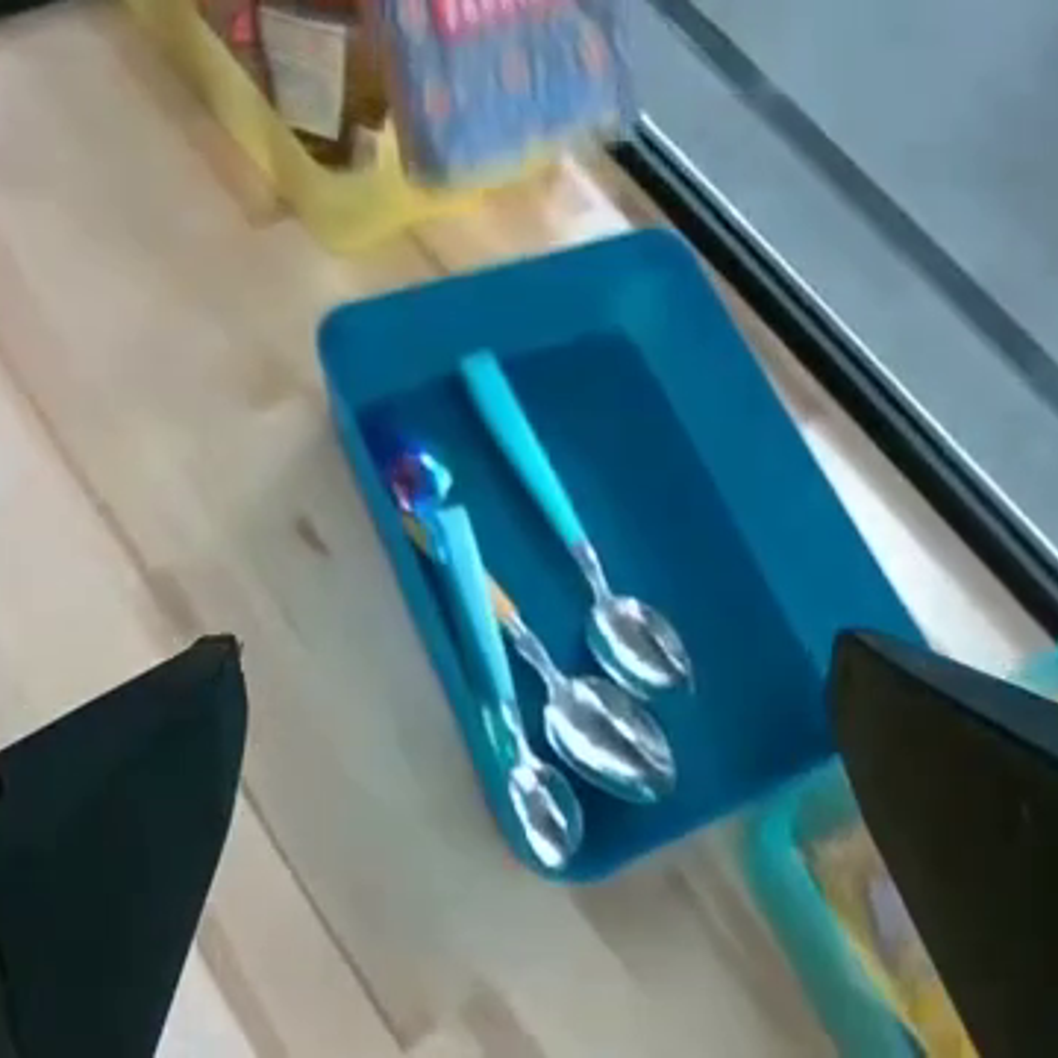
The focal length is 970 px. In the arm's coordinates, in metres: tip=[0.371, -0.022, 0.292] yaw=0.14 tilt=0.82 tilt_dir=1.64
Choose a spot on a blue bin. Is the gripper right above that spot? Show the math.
Blue bin: at (724, 530)
Where the gripper would land: (443, 905)
Gap right in the image ≈ 0.134 m
Gap up in the image ≈ 0.174 m
Image right, in the arm's axes = (cos(yaw), sin(yaw)) = (cos(0.14), sin(0.14)) = (0.990, 0.140)
Image up, in the arm's axes = (-sin(yaw), cos(yaw)) = (-0.140, 0.990)
Move = gap right × image right + gap up × image up = 0.134 × (0.990, 0.140) + 0.174 × (-0.140, 0.990) = (0.108, 0.191) m
Goal = tip + move = (0.371, -0.022) + (0.108, 0.191) = (0.479, 0.169) m
Distance to move = √(0.108² + 0.191²) = 0.219 m
Lined up (within 0.02 m)? 0.219 ≥ 0.02, so no
